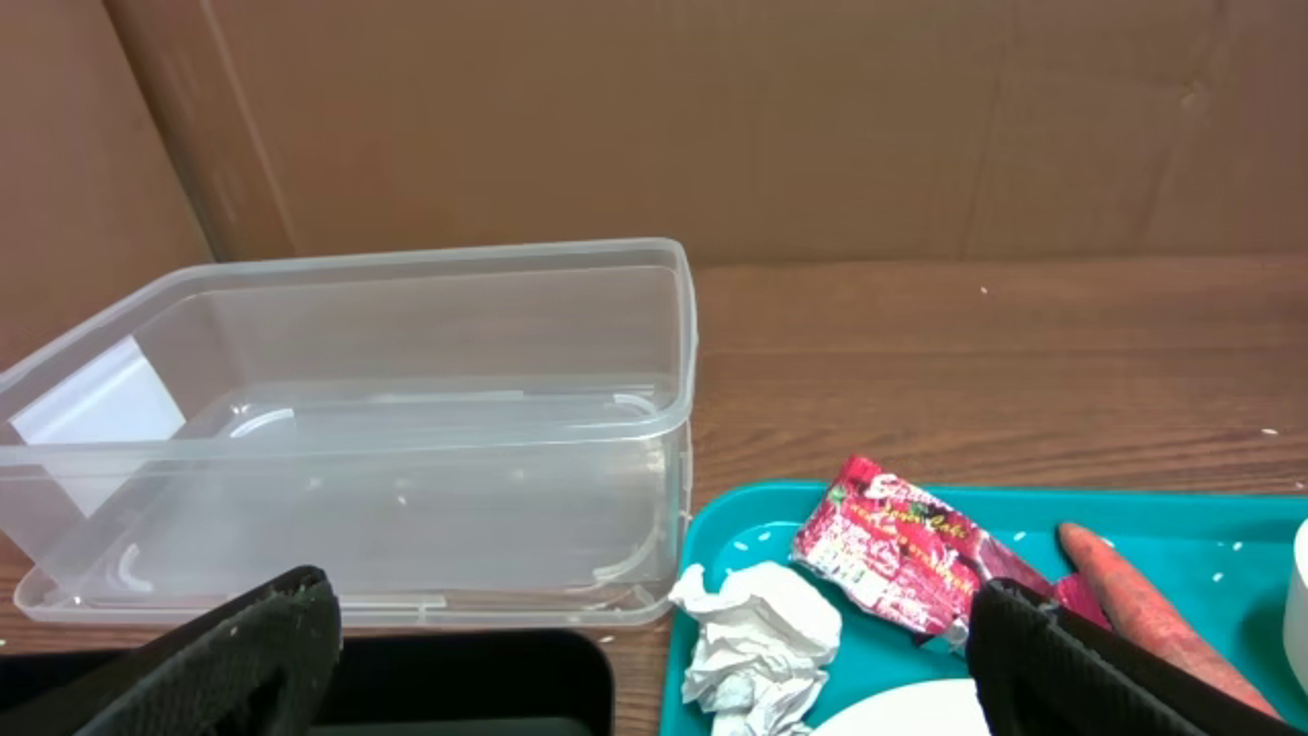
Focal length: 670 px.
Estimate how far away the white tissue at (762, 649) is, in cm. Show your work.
Actual size ≈ 5.1 cm
Endpoints: (695, 649), (836, 649)
Apparent size = 836 - 695 = 141 px
Distance from the camera = focal length * actual size / apparent size = 670 * 5.1 / 141 = 24.2 cm
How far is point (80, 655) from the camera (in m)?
0.241
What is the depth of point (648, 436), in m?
0.237
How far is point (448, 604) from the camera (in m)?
0.297
